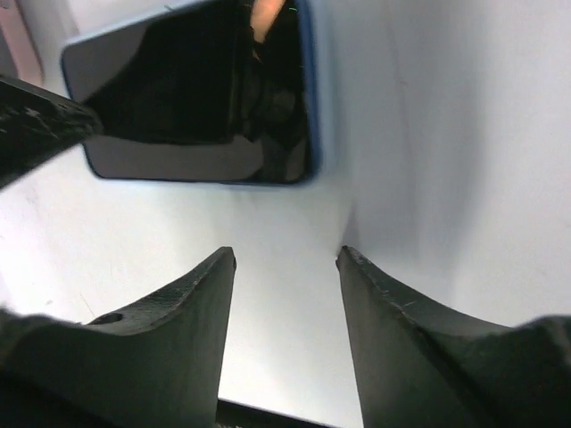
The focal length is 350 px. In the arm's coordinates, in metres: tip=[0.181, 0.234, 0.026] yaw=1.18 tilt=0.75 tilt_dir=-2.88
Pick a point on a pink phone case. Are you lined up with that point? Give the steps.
Pink phone case: at (24, 69)
Spot straight below the gripper: (302, 235)
Gap right in the image ≈ -0.170 m
Gap up in the image ≈ 0.078 m
Image right, in the arm's axes = (cos(yaw), sin(yaw)) = (cos(1.18), sin(1.18)) = (0.381, 0.925)
Image up, in the arm's axes = (-sin(yaw), cos(yaw)) = (-0.925, 0.381)
Move = gap right × image right + gap up × image up = -0.170 × (0.381, 0.925) + 0.078 × (-0.925, 0.381) = (-0.137, -0.128) m
Target = tip + move = (0.181, 0.234) + (-0.137, -0.128) = (0.044, 0.106) m
Length of the move = √((-0.137)² + (-0.128)²) = 0.187 m
Lined up (within 0.02 m)? 0.187 ≥ 0.02, so no
